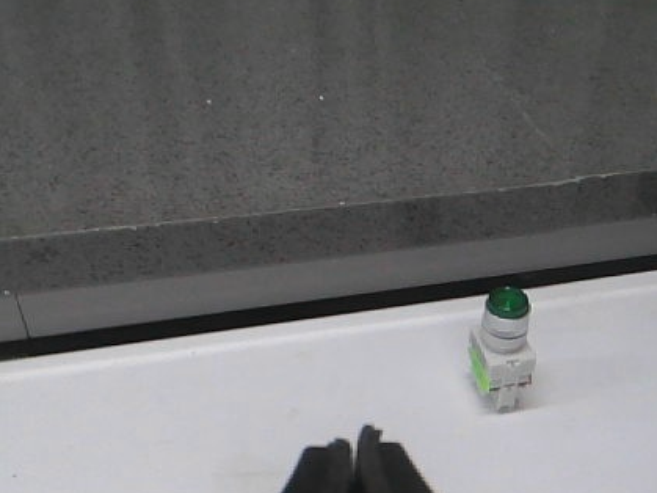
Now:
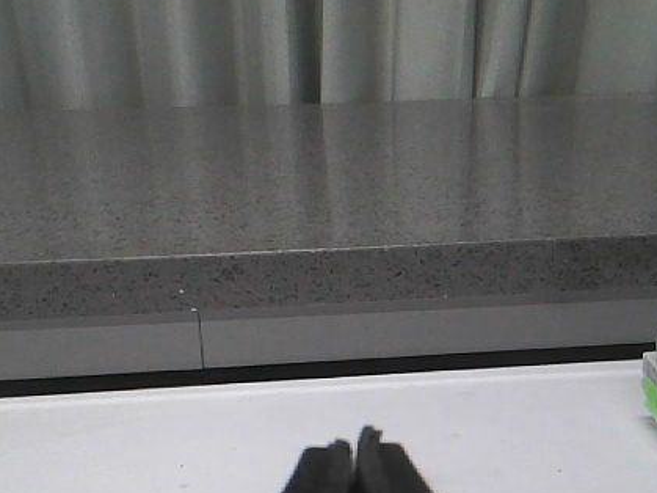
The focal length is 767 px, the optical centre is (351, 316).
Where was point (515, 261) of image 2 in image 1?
[351, 224]
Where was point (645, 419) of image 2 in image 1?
[470, 379]
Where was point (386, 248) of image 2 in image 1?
[215, 220]
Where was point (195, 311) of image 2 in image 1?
[7, 293]
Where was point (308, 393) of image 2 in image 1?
[145, 363]
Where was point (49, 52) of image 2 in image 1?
out of view
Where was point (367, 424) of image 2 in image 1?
[207, 402]
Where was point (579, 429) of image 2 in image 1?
[411, 394]
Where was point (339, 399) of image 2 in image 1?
[178, 370]
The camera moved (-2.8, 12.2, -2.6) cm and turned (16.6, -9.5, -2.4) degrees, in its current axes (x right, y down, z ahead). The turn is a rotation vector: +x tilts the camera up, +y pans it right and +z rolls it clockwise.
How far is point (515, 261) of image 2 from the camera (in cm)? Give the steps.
Same point in image 1: (351, 224)
Lens distortion: small
Corrected for the turn = (351, 224) rotated by (-16.6, 9.5, 2.4) degrees = (480, 452)
Shift in y = 452 − 261 = 191 px
Pixels from centre = 452 − 316 = 136 px
Depth = (focal length × move down − pixels from centre × move ahead) / shift = (767 × 12.2 − 136 × (-2.6)) / 191 = (9357.4 − (-353.6)) / 191 = 9711 / 191 = 50.8 cm
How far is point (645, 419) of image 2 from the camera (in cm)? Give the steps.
Same point in image 1: (470, 379)
Lens distortion: small
Corrected for the turn = (470, 379) rotated by (-16.6, 9.5, 2.4) degrees = (612, 632)
Shift in y = 632 − 419 = 213 px
Pixels from centre = 632 − 316 = 316 px
Depth = (focal length × move down − pixels from centre × move ahead) / shift = (767 × 12.2 − 316 × (-2.6)) / 213 = (9357.4 − (-821.6)) / 213 = 10179 / 213 = 47.8 cm
